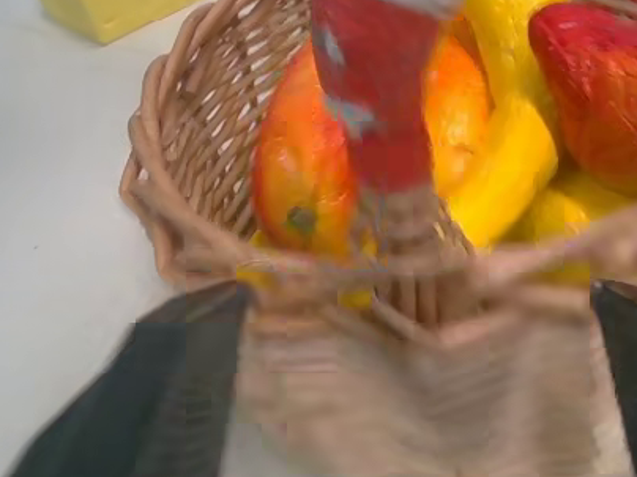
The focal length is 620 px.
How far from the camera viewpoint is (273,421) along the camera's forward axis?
174mm

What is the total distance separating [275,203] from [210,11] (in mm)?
80

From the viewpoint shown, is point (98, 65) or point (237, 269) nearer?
point (237, 269)

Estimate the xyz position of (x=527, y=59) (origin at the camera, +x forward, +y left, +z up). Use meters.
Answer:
(0.200, -0.069, 0.059)

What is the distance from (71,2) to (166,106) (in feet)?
0.953

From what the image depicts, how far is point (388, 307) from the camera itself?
0.116 m

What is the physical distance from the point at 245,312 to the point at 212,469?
0.082 ft

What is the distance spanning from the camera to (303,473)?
19.9 centimetres

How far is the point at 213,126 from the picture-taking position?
0.233 metres

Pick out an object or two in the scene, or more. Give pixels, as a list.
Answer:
- wicker basket (513,405)

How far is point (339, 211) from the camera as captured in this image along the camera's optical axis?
0.181 meters

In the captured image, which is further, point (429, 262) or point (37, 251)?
point (37, 251)

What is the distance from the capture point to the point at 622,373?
8.8 centimetres

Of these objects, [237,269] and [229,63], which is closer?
[237,269]

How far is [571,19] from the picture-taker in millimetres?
181

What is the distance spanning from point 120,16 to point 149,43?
3.0 cm

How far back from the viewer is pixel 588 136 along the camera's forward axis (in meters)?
0.178

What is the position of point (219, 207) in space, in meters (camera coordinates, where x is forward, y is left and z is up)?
(0.234, 0.036, 0.012)
